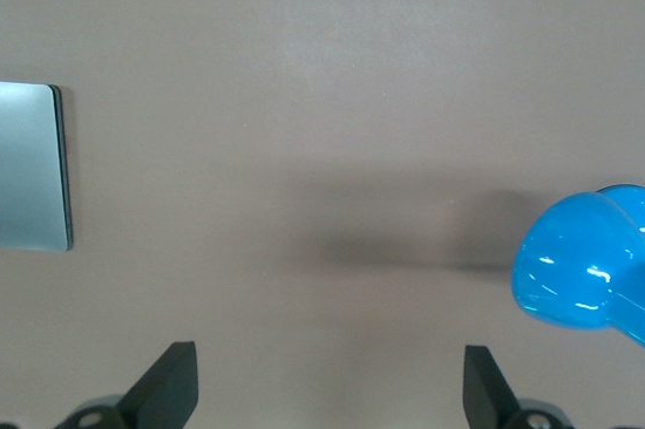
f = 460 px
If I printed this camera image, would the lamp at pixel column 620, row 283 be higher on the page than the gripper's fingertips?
Yes.

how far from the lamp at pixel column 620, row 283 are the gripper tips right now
9.2 inches.

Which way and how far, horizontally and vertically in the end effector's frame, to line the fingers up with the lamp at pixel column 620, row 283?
Right 7.3 inches, down 0.8 inches.

